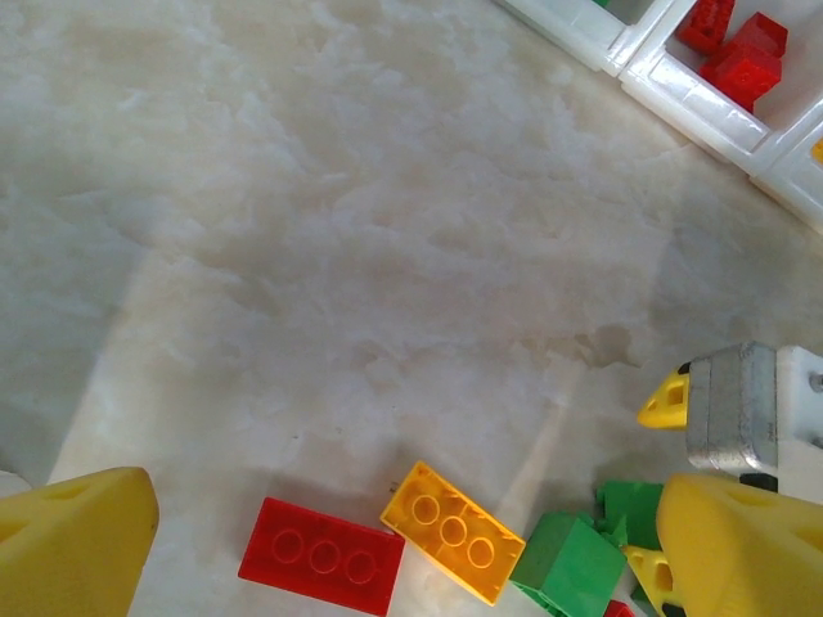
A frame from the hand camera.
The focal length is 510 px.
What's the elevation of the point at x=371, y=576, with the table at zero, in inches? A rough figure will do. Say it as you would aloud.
One inch

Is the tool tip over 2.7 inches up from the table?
Yep

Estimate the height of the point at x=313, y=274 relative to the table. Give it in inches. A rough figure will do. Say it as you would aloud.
Zero inches

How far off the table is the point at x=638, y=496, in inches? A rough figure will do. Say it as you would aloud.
One inch

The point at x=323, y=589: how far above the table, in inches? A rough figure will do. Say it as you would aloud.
One inch

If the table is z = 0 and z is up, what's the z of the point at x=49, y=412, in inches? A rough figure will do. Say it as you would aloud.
Zero inches

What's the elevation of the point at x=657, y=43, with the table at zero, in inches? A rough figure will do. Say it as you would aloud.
Two inches

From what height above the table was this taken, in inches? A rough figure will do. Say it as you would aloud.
Ten inches

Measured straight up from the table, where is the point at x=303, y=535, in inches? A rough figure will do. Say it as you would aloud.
One inch

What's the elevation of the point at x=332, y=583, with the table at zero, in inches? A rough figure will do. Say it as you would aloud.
One inch

